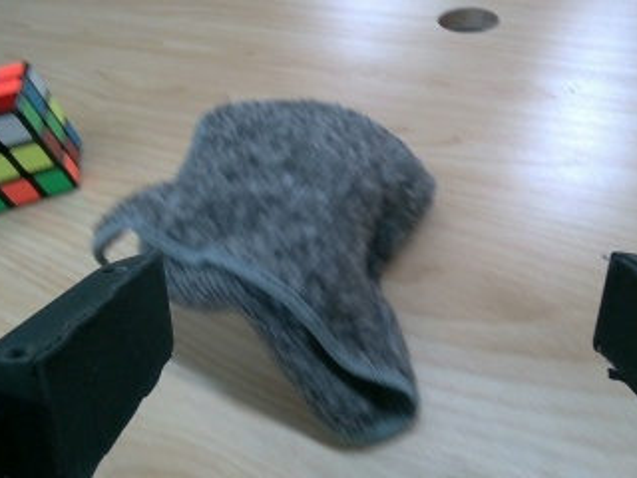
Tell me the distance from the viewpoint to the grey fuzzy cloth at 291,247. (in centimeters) 15.0 cm.
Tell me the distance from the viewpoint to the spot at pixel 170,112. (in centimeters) 31.4 cm.
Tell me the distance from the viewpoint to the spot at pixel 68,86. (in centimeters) 36.3 cm.
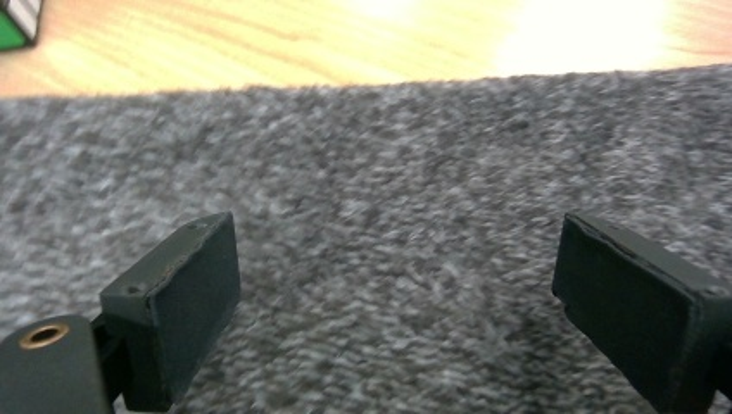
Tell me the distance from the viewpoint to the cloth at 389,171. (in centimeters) 13.6 cm.
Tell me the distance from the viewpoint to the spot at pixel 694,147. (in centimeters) 14.6 cm.
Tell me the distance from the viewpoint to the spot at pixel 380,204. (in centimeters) 12.8 cm.
